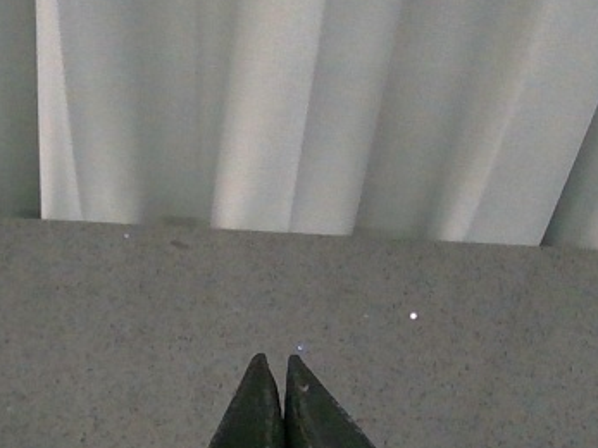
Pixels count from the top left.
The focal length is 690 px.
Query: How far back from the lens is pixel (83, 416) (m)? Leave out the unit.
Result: 0.40
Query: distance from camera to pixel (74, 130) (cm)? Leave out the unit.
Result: 51
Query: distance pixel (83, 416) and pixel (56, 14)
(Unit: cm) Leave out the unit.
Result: 26
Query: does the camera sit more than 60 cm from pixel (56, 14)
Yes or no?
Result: no
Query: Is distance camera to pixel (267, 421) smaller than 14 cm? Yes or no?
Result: yes
